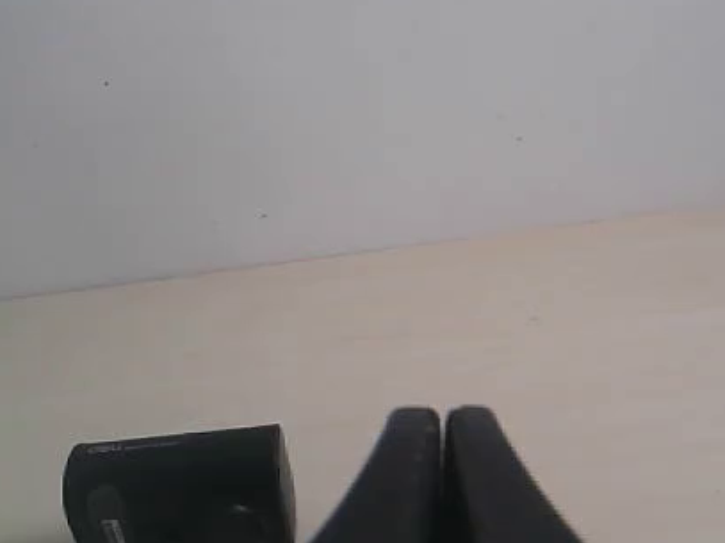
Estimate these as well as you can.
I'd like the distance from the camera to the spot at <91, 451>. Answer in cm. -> About 38.3 cm from the camera.
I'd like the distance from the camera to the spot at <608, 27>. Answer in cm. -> About 58.6 cm from the camera.
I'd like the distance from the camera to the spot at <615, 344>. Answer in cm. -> About 50.6 cm from the camera.
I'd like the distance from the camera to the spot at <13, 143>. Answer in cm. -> About 63.7 cm from the camera.
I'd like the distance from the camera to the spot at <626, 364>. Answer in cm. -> About 48.7 cm from the camera.
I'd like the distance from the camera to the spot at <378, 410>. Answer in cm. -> About 48.7 cm from the camera.
